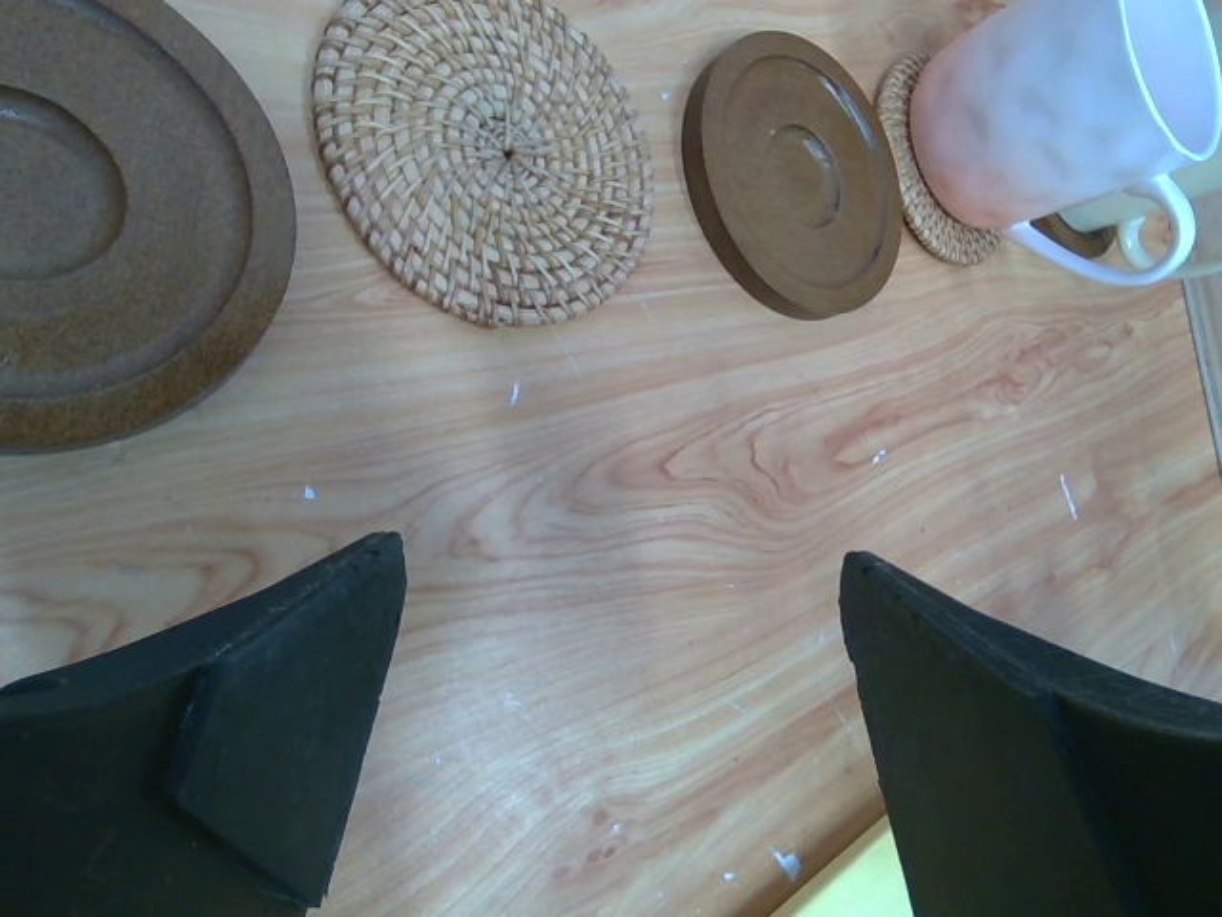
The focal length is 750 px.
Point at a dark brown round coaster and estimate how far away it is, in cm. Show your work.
Location: (787, 157)
Edges: (739, 42), (843, 313)
Span in the image = √((843 - 739)² + (313 - 42)²) = 290 px
Physical span ≈ 10.7 cm
Distance = focal length × physical span / span in the image = 750 × 10.7 / 290 = 27.7 cm
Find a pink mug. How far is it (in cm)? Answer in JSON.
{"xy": [1066, 104], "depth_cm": 27.3}
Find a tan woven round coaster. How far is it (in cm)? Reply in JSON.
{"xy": [485, 151], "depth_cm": 21.5}
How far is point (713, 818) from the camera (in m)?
0.246
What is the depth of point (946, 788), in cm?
9.9
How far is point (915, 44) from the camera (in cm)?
35.1
